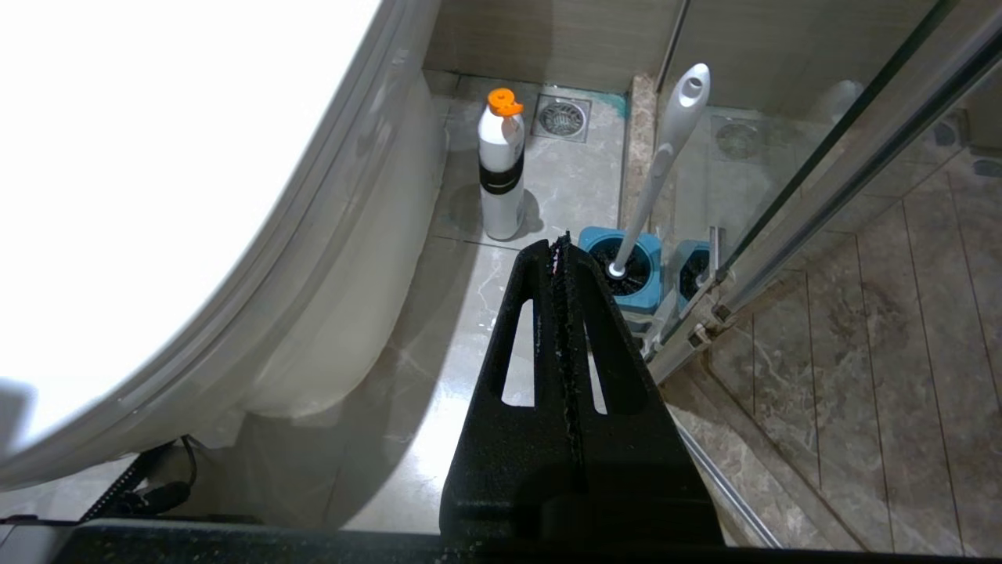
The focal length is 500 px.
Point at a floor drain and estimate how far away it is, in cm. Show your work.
Position in the image: (561, 112)
Opposite edges: (536, 114), (586, 121)
Size in the image = sqrt((586 - 536)^2 + (121 - 114)^2) = 50 px
Real size: about 9.2 cm
Distance = focal length * real size / size in the image = 500 * 9.2 / 50 = 92.0 cm
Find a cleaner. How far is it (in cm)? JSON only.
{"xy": [502, 126], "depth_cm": 58.2}
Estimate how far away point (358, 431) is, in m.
0.683
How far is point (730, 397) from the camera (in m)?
0.662
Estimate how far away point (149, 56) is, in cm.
35.7
